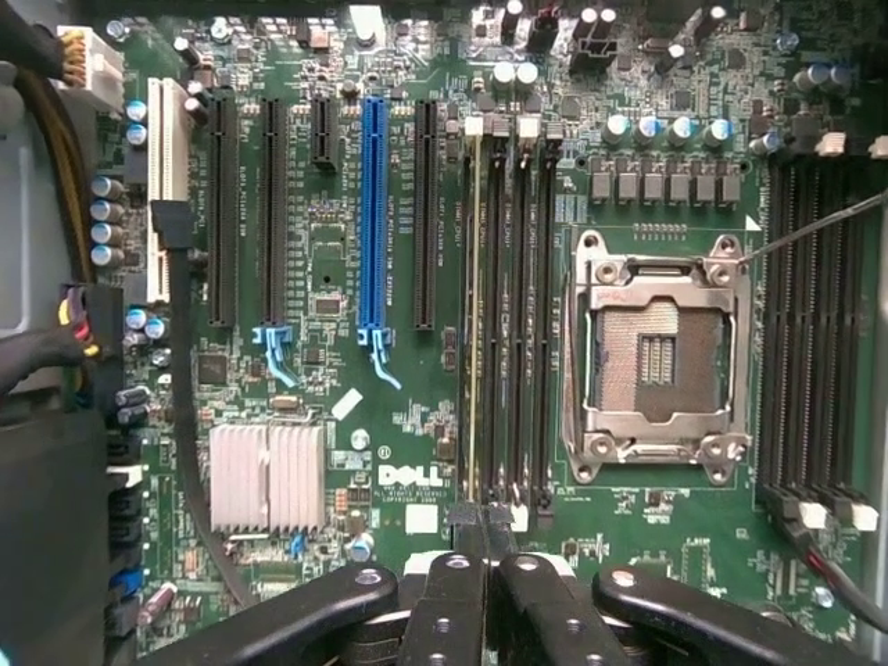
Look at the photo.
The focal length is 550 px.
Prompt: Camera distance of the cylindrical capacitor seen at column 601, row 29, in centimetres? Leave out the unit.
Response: 21.4

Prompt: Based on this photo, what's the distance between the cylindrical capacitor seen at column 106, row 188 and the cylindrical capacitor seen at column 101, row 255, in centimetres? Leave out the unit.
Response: 2.7

